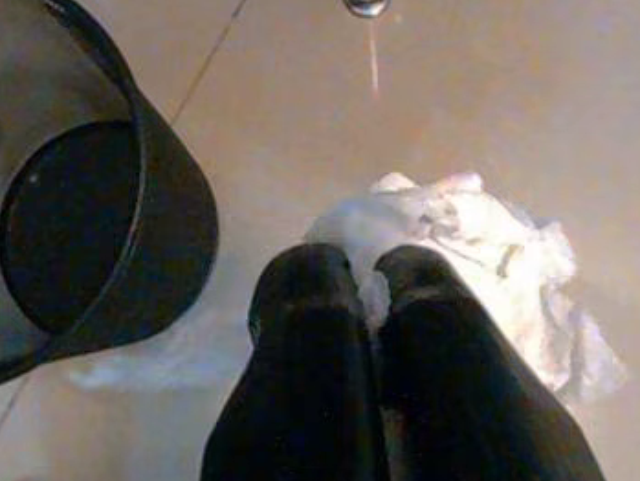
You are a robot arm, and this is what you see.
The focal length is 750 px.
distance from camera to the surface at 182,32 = 71.8 cm
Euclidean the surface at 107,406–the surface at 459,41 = 47.2 cm
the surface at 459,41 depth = 69.1 cm
